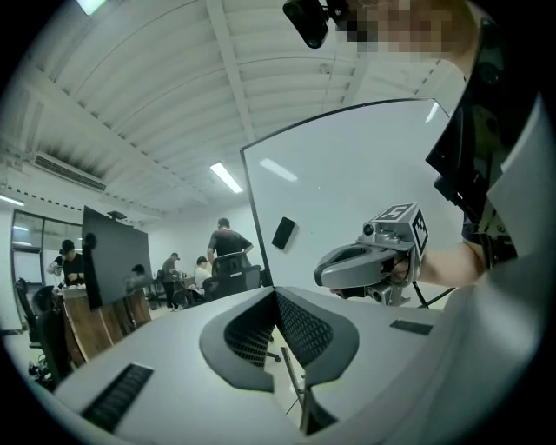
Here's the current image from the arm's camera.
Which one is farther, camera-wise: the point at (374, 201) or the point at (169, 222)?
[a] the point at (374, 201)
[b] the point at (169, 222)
b
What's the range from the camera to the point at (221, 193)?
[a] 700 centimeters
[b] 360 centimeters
b
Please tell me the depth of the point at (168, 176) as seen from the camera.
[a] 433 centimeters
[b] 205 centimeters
b
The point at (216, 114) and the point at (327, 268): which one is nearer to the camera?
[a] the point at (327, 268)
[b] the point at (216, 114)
a
